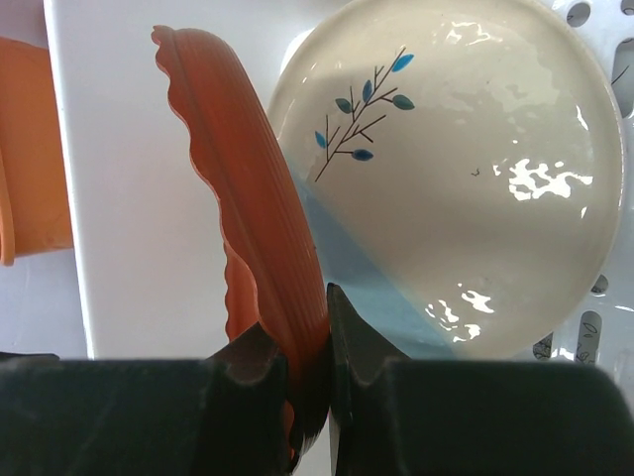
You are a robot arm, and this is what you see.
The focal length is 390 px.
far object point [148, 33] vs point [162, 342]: point [162, 342]
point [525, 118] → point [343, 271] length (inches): 5.1
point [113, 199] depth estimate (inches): 8.9
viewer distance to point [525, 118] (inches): 6.5
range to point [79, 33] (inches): 7.9
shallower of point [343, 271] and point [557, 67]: point [557, 67]
